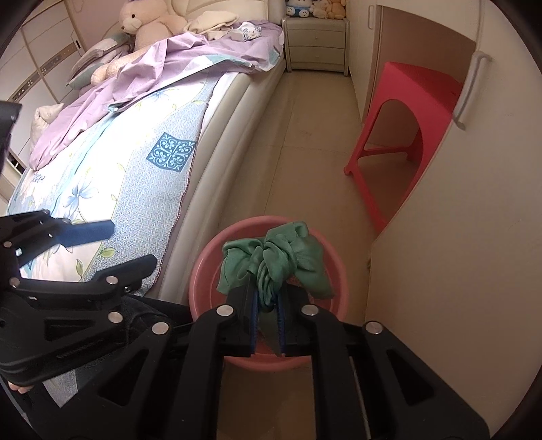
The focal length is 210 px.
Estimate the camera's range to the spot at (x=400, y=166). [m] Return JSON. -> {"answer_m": 0.711}
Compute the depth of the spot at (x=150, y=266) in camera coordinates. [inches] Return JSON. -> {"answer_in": 5.2}
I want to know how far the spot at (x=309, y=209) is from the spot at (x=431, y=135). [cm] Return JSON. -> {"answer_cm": 46.7}
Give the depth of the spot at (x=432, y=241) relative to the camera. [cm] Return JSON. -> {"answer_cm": 20.9}
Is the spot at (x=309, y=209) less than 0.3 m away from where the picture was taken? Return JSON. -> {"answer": false}
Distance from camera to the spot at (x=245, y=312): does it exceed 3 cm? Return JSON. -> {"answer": true}
